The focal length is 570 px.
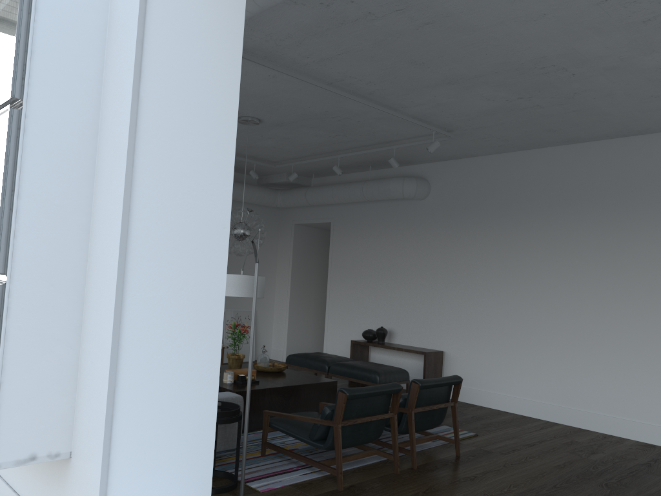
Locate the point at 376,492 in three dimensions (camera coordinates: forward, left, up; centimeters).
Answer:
(401, -32, -171)

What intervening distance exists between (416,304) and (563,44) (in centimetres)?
466

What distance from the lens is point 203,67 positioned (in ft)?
5.93

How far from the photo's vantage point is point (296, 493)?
391 centimetres

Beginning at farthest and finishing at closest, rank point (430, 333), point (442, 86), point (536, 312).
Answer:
point (430, 333) → point (536, 312) → point (442, 86)

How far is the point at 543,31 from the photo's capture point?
3.88m

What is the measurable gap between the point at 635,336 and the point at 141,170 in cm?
588

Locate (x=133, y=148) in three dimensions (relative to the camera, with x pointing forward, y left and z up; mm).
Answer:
(1647, 566, 285)

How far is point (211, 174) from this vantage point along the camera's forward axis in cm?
183

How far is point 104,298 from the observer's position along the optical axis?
2.53 metres

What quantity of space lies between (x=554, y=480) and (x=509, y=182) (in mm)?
3836

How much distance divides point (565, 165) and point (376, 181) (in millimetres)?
2626

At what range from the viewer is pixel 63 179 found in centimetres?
263

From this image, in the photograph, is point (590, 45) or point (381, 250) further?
point (381, 250)

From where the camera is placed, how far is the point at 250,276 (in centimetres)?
513

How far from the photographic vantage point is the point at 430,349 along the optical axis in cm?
774

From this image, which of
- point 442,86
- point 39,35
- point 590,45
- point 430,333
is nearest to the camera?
point 39,35

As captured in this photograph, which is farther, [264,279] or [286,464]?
[264,279]

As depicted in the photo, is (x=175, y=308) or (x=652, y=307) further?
(x=652, y=307)

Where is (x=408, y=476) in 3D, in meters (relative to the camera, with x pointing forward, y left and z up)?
(4.38, -0.60, -1.75)

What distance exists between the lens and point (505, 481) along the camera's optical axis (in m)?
4.40

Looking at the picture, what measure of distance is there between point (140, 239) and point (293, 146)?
616cm

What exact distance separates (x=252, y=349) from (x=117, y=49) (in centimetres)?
178
